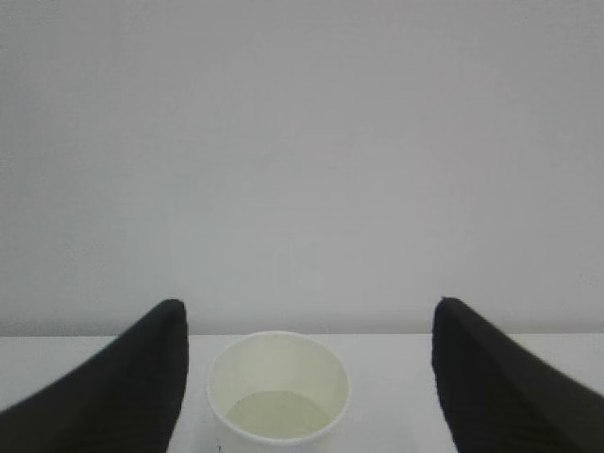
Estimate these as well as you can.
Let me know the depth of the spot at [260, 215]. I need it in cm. 46.0cm
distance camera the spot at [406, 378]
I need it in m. 0.439m
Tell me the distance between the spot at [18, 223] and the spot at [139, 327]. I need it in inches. 16.5in
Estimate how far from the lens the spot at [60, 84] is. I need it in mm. 396mm
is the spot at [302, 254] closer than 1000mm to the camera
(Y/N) Y
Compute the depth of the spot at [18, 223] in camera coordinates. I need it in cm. 44.6cm
